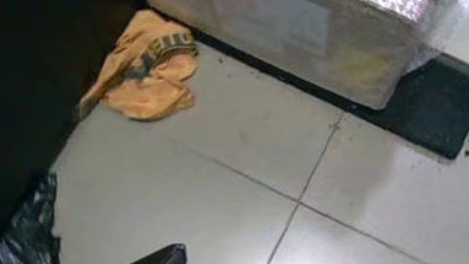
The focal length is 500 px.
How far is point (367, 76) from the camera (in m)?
0.613
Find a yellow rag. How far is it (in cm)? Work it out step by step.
Position in the image: (142, 77)
Edges: (136, 118), (140, 11)
Size in pixels = √((140 - 136)² + (118 - 11)²) = 107 px
Physical size ≈ 15.6 cm
Distance from the camera = focal length × physical size / size in pixels = 500 × 15.6 / 107 = 72.9 cm
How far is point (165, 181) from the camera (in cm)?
71.7
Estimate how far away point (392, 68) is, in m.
0.573
